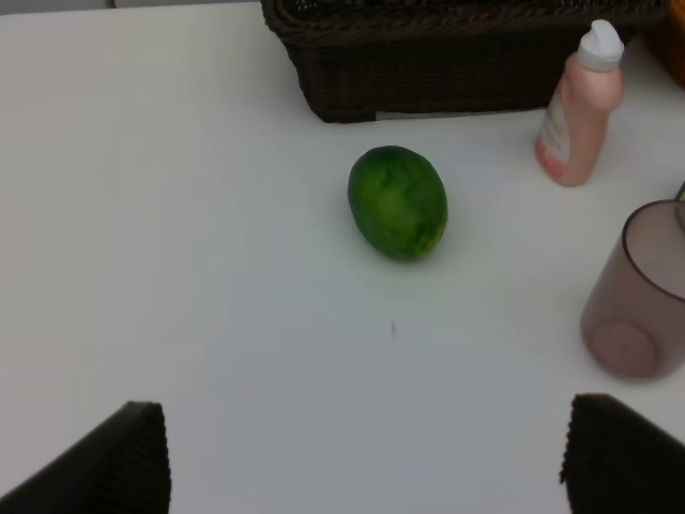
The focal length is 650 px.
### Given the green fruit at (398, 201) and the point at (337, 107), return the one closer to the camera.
the green fruit at (398, 201)

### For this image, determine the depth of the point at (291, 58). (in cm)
49.3cm

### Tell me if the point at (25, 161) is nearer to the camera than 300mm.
nope

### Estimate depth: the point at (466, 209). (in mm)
483mm

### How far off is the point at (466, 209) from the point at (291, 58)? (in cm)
17.4cm

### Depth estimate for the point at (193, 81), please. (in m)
0.571m

